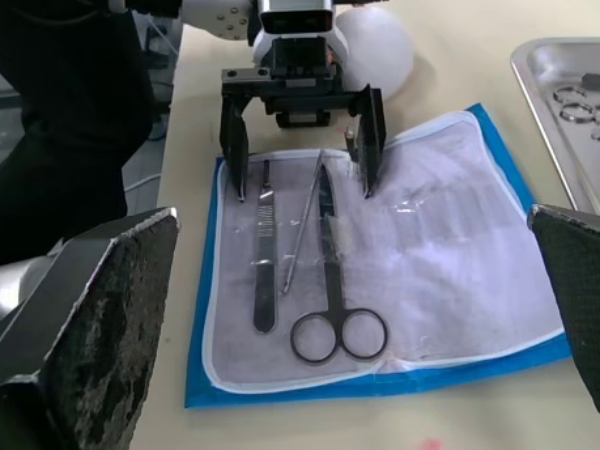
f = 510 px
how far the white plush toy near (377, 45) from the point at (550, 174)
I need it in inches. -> 5.9 inches
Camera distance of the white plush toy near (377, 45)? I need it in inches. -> 14.4 inches
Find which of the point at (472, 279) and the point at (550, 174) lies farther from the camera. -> the point at (550, 174)
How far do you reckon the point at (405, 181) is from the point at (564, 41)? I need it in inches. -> 8.3 inches
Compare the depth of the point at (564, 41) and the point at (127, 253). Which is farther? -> the point at (564, 41)
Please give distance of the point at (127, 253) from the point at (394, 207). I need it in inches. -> 8.9 inches
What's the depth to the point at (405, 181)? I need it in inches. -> 11.8 inches
